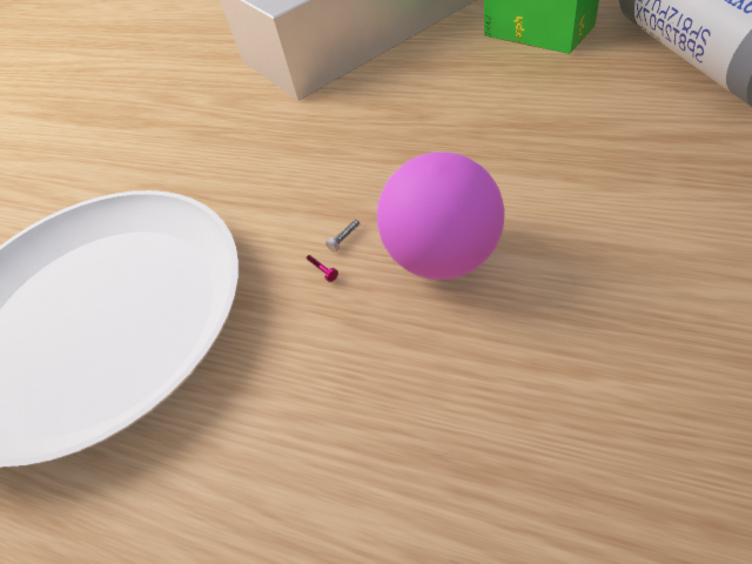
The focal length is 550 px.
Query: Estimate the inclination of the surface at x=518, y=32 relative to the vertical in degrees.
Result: 0°
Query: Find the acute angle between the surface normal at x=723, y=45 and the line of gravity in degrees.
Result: 78°
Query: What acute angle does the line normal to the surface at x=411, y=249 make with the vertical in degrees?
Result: 77°
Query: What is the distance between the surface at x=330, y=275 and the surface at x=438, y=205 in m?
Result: 0.072 m
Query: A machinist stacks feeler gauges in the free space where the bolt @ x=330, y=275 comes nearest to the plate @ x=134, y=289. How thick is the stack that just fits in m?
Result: 0.034 m
